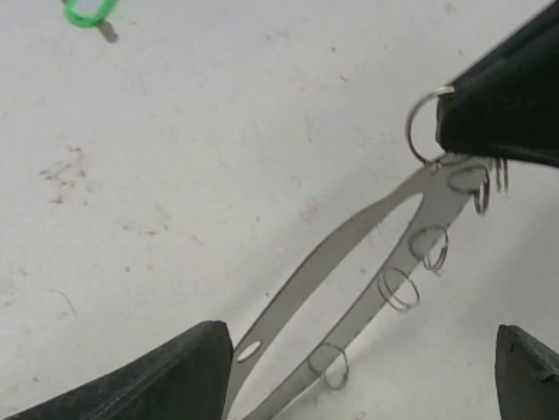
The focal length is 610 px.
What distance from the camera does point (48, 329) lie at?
28.5cm

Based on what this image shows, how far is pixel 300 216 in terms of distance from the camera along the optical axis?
348 millimetres

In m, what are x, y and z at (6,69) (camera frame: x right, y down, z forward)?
(-0.147, -0.076, 0.371)

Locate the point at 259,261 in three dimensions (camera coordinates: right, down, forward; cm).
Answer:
(-0.9, 2.7, 32.5)

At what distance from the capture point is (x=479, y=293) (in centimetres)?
33.8

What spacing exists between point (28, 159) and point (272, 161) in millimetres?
126

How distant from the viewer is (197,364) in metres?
0.125

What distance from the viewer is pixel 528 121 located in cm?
14.8

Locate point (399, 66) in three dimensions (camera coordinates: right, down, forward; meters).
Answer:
(0.088, -0.103, 0.445)

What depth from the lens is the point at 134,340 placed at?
0.946 feet

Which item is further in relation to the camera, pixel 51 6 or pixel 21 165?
pixel 51 6

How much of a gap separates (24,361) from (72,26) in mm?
215

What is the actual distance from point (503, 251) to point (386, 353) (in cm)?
11.1

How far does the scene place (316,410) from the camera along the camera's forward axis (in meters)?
0.281

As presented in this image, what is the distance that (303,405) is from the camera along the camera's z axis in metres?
0.282

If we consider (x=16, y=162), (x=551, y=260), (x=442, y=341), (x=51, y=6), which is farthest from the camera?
(x=51, y=6)

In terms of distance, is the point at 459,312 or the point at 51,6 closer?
the point at 459,312

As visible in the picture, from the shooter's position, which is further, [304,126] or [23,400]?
[304,126]

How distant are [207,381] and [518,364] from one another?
0.065 metres

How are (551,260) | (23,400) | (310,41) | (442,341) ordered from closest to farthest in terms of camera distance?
(23,400)
(442,341)
(551,260)
(310,41)

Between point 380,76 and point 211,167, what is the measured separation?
0.150 meters

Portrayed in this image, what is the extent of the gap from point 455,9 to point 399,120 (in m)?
0.157

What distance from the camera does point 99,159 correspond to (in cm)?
34.6
